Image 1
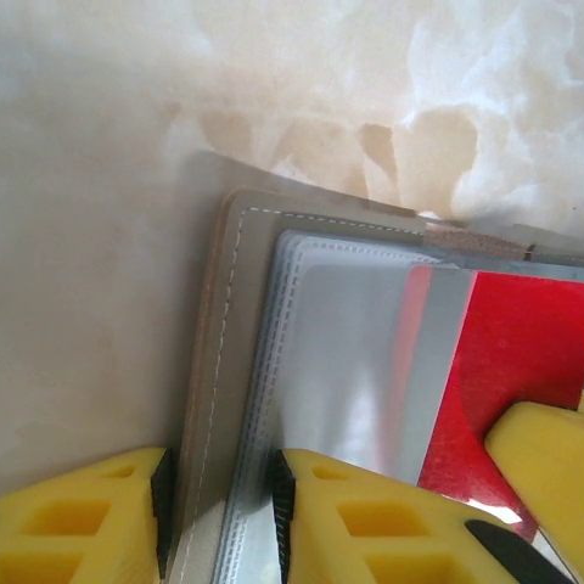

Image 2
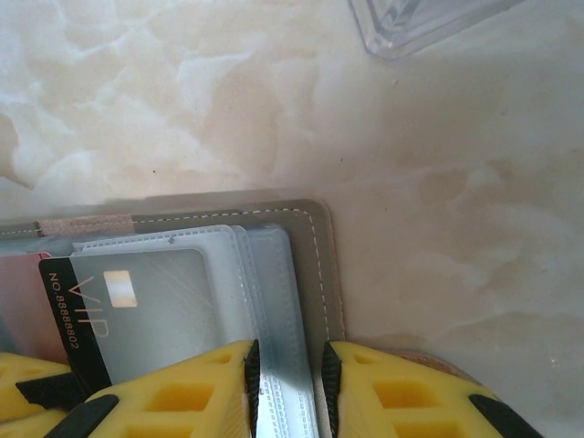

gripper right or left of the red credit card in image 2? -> Right.
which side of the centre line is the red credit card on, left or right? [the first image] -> Right.
